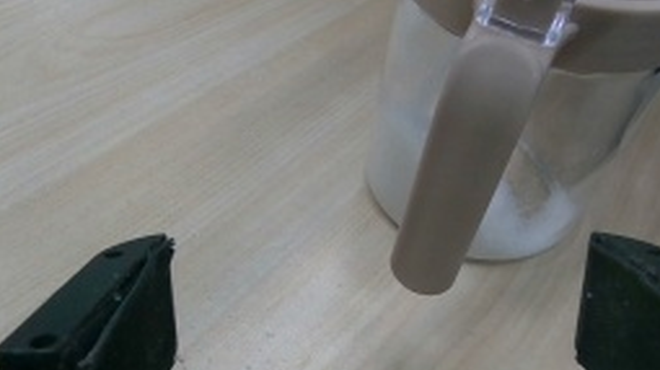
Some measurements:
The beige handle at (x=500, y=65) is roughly 17 mm across.
